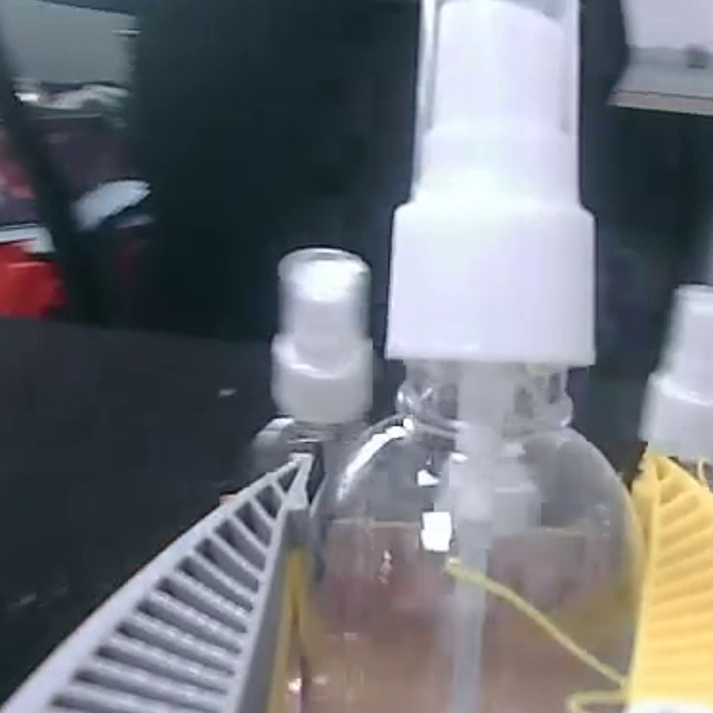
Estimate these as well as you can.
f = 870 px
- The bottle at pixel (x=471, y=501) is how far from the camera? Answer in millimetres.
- 103 millimetres
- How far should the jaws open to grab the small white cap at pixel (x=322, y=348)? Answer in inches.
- 0.9 inches
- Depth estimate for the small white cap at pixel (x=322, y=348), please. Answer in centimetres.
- 22.7 centimetres
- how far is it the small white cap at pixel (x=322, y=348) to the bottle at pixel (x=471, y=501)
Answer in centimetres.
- 13.0 centimetres
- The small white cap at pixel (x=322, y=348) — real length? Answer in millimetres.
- 47 millimetres
